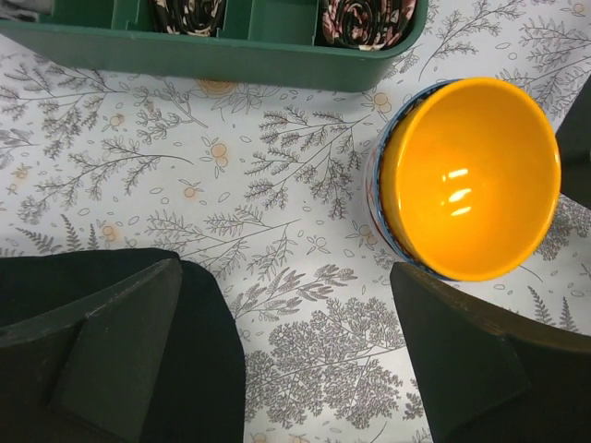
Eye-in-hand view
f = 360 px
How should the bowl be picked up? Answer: Grip it gently by the rim.
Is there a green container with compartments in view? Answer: Yes, at the top.
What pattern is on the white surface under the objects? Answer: It has a printed pattern of grey leafy branches with small orange accents.
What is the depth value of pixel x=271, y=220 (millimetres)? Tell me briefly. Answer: Depth: 298 mm.
